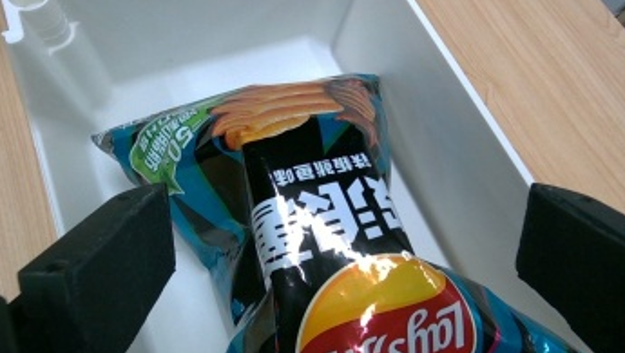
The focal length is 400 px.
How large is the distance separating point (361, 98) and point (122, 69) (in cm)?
15.0

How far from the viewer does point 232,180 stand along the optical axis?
0.509 feet

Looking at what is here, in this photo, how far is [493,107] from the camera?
29.8 centimetres

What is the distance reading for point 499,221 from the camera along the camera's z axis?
203 mm

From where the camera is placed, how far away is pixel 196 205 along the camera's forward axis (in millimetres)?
173

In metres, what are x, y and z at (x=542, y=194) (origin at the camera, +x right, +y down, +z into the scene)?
(0.052, 0.004, 0.088)

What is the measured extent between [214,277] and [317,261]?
10.8 cm

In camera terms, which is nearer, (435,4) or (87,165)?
(87,165)

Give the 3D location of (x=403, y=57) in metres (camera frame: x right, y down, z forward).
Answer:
(0.053, -0.070, 0.229)

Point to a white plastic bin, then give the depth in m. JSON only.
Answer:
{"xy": [200, 11], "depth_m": 0.226}

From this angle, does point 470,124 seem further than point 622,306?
Yes

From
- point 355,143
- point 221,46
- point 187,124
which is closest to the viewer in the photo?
point 355,143

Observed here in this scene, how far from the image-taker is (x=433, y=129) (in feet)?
0.74

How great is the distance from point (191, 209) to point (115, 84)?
0.380 feet

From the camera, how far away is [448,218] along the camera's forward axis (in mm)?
240

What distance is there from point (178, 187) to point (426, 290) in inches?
4.35

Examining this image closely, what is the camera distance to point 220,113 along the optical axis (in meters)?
0.16

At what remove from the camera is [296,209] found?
4.84 inches
